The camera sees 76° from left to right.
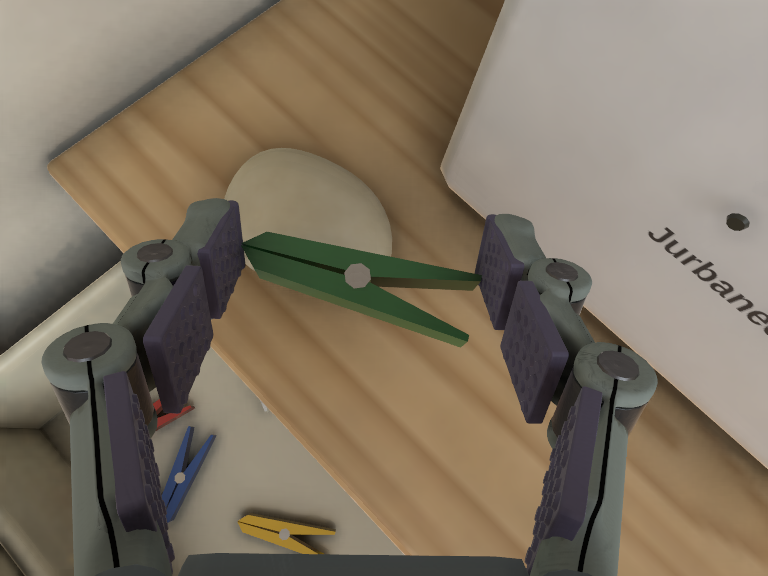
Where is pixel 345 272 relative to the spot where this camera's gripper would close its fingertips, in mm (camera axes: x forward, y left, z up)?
(6, 5, -2)

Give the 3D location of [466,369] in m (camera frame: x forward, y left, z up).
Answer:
(0.244, -0.041, -0.040)

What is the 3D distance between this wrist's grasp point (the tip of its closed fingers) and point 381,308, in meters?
0.015

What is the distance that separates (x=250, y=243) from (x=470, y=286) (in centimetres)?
6.8

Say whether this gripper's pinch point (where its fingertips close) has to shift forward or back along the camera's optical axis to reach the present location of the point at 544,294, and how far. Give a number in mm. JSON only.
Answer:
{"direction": "back", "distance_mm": 26}

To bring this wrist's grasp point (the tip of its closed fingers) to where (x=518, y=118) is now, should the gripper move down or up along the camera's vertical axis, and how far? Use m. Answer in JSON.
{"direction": "up", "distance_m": 0.056}

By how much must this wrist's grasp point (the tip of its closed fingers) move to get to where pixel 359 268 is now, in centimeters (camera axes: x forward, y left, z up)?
(0.7, 0.1, -0.1)

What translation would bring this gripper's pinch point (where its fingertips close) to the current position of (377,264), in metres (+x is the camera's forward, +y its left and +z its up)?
(0.008, -0.004, 0.000)

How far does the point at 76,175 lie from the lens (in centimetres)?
26.2

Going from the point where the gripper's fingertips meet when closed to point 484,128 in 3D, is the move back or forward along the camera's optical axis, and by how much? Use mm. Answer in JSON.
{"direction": "forward", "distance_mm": 61}

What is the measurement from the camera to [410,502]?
0.225 m

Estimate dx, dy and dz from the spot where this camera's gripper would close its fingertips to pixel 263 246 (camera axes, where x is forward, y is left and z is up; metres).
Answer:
(0.007, 0.030, 0.005)

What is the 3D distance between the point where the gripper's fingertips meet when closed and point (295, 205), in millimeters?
82

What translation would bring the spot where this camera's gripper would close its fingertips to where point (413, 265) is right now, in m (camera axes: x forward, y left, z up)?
(0.009, -0.015, 0.000)

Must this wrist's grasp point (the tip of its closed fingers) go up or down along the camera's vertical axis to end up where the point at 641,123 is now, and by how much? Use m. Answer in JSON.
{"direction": "up", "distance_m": 0.043}

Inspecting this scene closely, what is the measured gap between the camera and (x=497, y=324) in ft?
0.443

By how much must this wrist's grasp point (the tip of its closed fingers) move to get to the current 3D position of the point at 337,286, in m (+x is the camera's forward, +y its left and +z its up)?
(0.005, 0.007, -0.007)

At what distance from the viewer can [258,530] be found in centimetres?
36.3
